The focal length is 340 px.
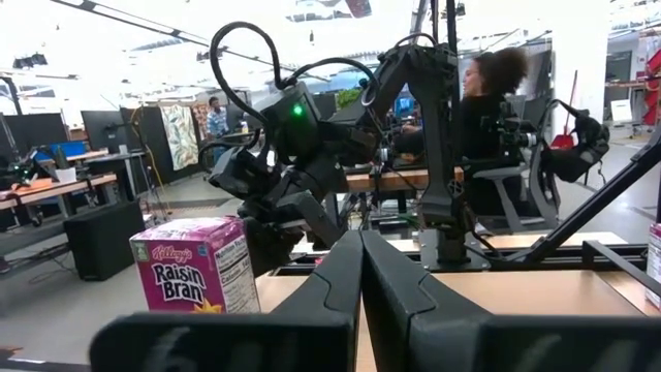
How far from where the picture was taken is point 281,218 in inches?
12.27

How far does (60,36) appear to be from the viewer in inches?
159.88

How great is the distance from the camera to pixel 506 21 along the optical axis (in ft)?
14.532

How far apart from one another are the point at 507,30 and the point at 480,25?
1.161 ft

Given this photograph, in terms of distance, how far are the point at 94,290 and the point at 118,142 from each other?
6.299ft

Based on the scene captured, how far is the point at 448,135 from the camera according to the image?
591 millimetres

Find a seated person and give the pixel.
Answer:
(485, 98)

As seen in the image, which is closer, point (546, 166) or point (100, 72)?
point (546, 166)

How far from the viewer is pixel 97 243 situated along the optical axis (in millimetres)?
2829

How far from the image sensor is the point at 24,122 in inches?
136.04

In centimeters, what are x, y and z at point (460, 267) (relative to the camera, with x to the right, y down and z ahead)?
(24.4, 15.0, 64.0)

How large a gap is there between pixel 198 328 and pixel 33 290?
12.572 feet

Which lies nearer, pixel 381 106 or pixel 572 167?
pixel 381 106

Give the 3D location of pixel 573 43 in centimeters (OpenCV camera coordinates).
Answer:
(309.9, -186.2, 425.4)

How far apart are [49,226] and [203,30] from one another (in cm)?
316.4

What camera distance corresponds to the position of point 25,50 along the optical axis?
3.915 metres

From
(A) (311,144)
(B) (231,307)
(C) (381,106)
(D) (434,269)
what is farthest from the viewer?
(D) (434,269)

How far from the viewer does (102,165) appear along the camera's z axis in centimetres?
352.6
